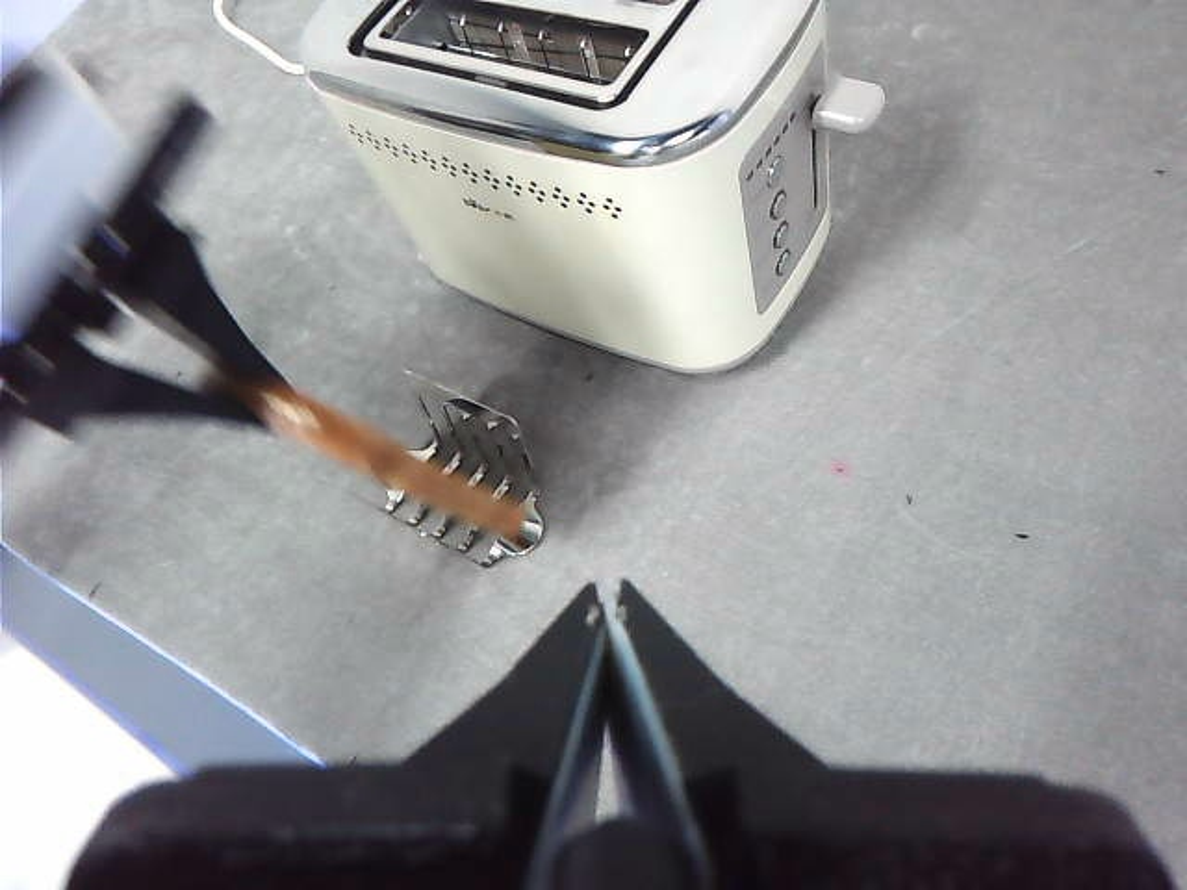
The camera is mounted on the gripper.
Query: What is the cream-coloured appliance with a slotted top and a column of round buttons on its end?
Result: A toaster
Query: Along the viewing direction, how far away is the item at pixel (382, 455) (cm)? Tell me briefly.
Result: Around 35.0 cm.
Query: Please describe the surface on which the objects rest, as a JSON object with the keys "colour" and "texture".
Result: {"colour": "grey", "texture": "flat and mottled"}
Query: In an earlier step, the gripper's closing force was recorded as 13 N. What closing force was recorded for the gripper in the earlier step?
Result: The recorded closing force was 13 N.
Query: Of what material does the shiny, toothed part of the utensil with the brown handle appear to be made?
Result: It appears to be made of metal.
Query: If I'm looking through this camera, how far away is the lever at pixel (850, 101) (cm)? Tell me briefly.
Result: 37.4 cm.
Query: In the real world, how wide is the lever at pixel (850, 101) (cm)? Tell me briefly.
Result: About 2.8 cm, judging by the image.
